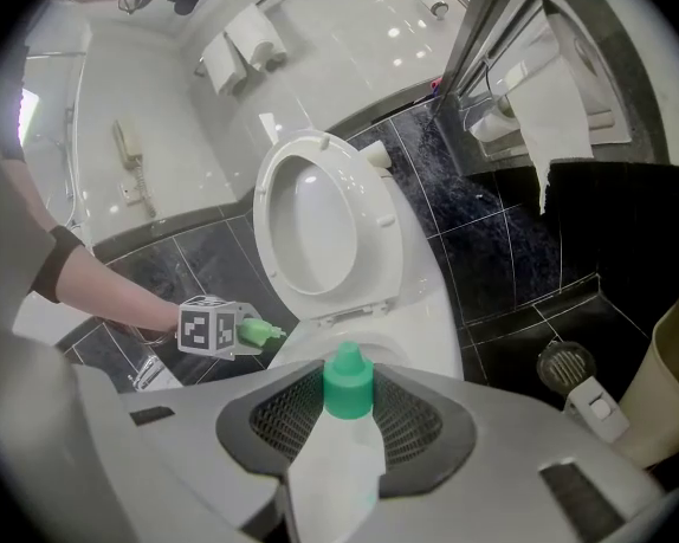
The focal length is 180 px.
spatial distance the surface at [415, 195] to the surface at [259, 262] = 26.2 in
depth at the surface at [373, 273] = 13.1 in
the surface at [418, 271] depth value = 15.8 in
the surface at [502, 257] depth (from camera) = 19.3 in
nearer the camera, the surface at [415, 195] or the surface at [310, 182] = the surface at [310, 182]
